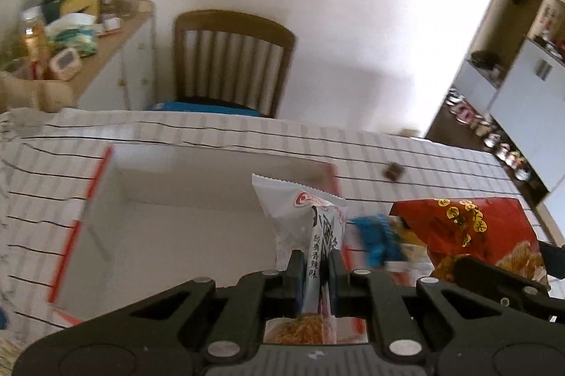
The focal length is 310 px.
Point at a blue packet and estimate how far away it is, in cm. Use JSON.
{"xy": [376, 239], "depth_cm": 39.5}
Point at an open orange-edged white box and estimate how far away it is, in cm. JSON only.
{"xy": [186, 205], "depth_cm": 38.1}
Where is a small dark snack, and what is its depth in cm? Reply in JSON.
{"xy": [394, 170], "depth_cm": 51.6}
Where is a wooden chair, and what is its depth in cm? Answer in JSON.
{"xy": [232, 65], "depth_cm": 101.9}
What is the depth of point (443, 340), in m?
0.065
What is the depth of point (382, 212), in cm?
46.8
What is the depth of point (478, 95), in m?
2.458
